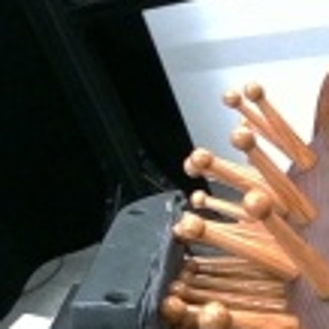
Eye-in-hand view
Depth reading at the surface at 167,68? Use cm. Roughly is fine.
172
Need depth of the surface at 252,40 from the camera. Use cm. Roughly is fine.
152
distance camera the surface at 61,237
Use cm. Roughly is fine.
163
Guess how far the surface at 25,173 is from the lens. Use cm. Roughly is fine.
155
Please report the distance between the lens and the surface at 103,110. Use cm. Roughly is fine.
149
